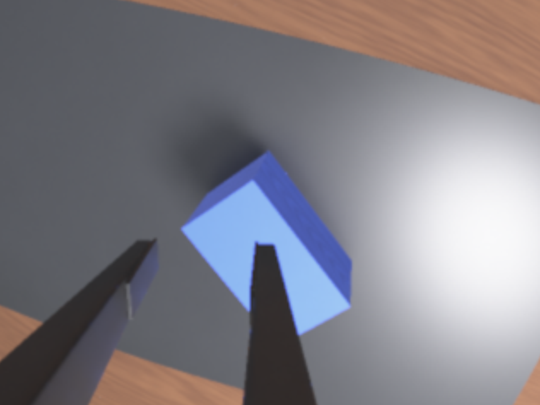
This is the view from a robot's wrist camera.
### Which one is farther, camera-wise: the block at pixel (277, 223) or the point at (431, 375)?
the point at (431, 375)

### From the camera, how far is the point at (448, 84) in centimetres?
30.4 cm

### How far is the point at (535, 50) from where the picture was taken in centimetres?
28.9 cm

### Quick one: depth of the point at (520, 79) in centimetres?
29.7 cm

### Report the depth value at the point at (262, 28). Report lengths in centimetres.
30.9 cm

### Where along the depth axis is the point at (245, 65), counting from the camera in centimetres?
31.7 cm

